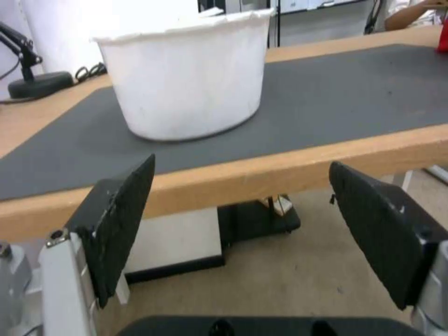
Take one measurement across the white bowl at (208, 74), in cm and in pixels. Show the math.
Physical size ≈ 18.3 cm
Edges: (115, 93), (263, 64)
Apparent size = √((263 - 115)² + (93 - 64)²) = 151 px
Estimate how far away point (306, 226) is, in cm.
128.9
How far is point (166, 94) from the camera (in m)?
0.24
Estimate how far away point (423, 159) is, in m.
0.24
